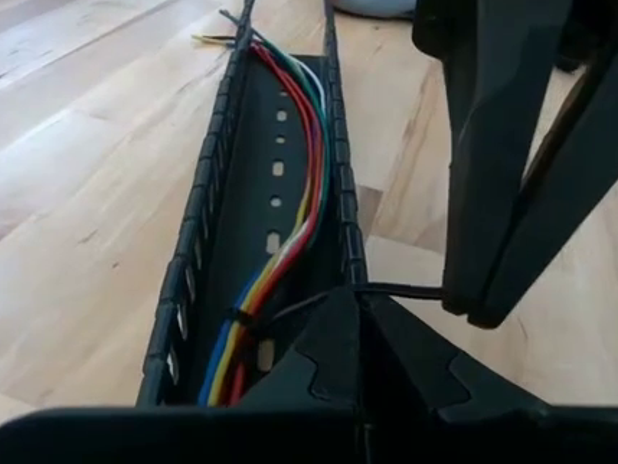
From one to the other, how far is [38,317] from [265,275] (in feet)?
0.252

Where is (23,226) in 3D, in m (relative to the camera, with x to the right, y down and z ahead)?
(-0.113, -0.002, 0.187)

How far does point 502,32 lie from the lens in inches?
3.22

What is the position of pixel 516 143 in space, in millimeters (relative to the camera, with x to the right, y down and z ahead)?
(36, -16, 81)

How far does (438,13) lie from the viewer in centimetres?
11.4

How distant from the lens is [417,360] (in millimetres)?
70

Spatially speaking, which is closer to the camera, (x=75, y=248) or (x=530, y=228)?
(x=530, y=228)

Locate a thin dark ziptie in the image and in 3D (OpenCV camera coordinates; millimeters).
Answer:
(288,309), at (-7, 26, 158)

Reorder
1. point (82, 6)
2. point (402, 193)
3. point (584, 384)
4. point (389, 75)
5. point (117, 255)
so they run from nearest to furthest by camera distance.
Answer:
1. point (584, 384)
2. point (117, 255)
3. point (402, 193)
4. point (389, 75)
5. point (82, 6)

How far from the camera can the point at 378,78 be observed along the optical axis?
309 mm

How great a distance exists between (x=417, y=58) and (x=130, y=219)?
0.244m

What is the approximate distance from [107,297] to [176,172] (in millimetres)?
75

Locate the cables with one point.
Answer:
[317, 169]

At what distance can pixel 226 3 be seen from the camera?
39.6 centimetres

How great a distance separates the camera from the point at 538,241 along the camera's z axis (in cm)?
7.9

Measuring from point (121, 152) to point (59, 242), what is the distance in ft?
0.207

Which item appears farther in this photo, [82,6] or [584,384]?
[82,6]

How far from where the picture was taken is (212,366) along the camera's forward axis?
140 mm

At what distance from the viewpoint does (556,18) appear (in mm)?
80
